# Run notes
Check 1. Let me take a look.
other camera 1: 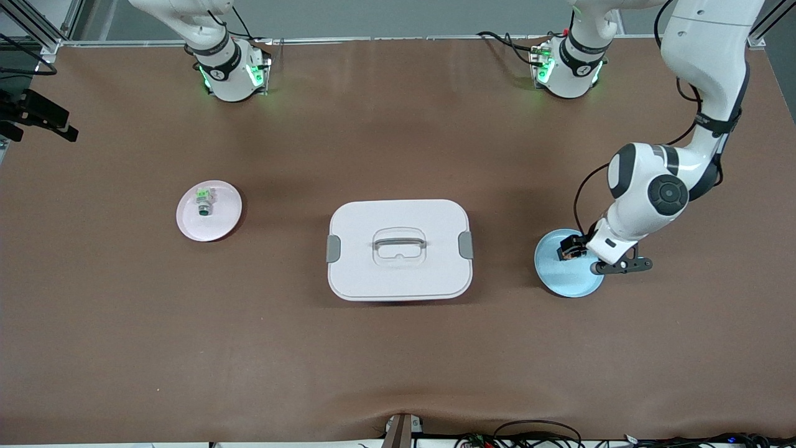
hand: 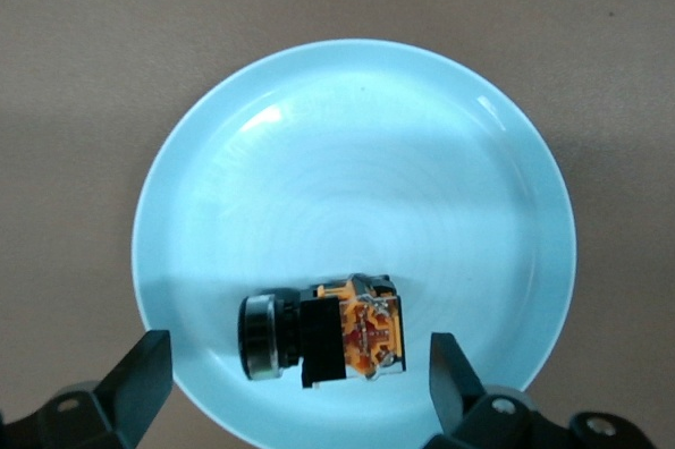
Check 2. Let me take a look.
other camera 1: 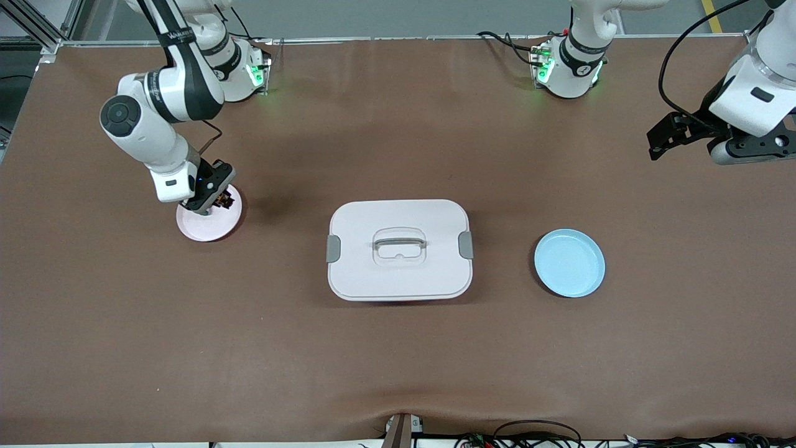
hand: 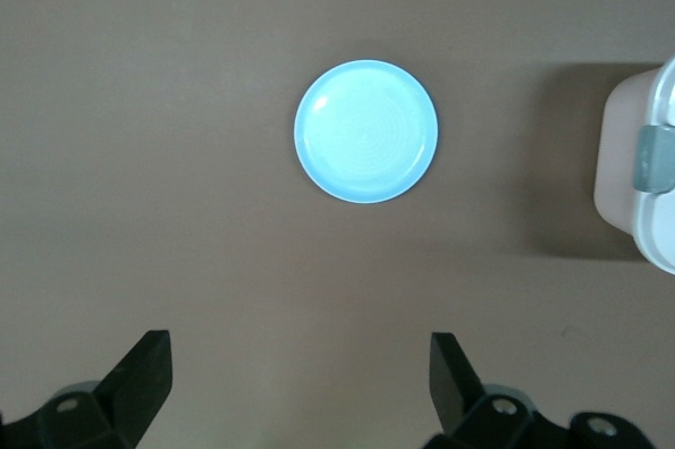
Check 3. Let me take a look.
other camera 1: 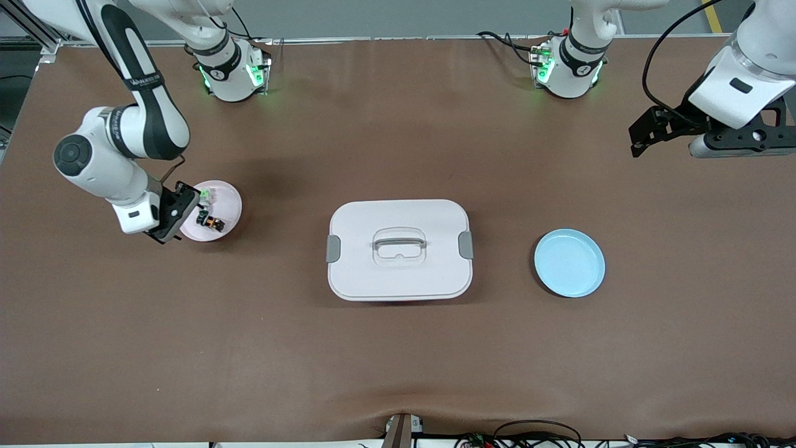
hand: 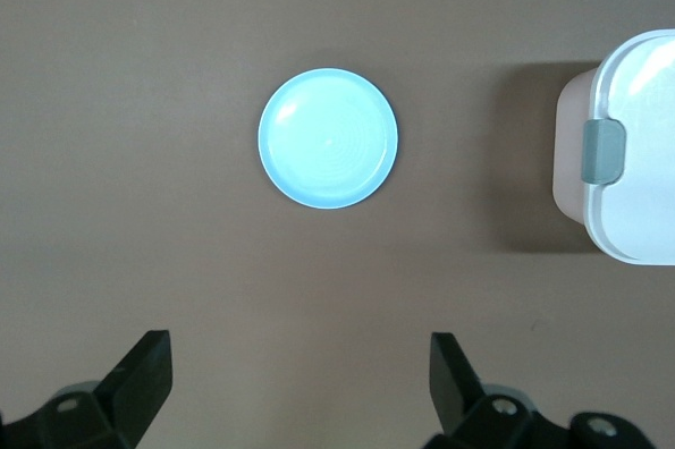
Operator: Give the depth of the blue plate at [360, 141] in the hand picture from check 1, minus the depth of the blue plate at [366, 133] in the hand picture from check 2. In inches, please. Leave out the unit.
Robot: -15.6
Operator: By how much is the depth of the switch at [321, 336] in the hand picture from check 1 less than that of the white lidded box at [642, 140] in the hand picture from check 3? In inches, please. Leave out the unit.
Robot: 10.1
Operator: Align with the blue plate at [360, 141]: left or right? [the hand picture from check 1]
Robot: right
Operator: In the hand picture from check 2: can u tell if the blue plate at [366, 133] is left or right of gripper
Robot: right
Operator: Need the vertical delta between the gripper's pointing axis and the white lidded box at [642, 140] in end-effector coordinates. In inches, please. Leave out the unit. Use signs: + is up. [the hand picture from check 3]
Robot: 3.5
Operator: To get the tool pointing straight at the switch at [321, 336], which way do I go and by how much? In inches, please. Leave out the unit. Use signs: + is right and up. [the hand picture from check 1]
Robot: [0.3, 0.1]
